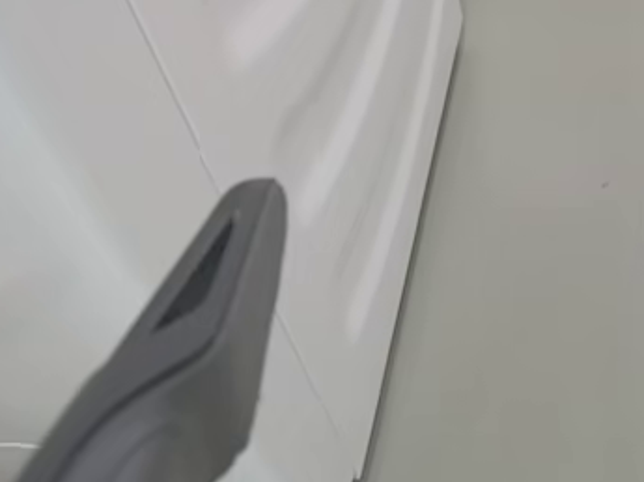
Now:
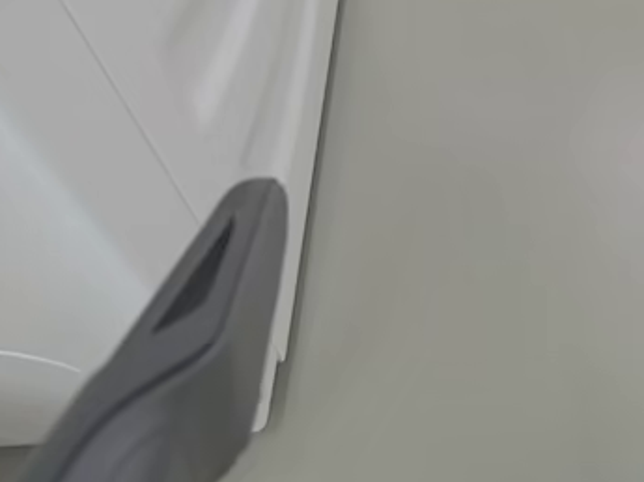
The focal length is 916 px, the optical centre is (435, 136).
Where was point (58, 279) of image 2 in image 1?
hidden
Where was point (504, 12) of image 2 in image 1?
[622, 109]
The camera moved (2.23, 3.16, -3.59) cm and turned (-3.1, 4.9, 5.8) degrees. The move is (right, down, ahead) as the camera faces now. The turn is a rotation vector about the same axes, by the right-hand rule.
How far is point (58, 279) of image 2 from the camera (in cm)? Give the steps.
Same point in image 1: hidden, so can't triangulate
Estimated depth ≈ 37.8 cm
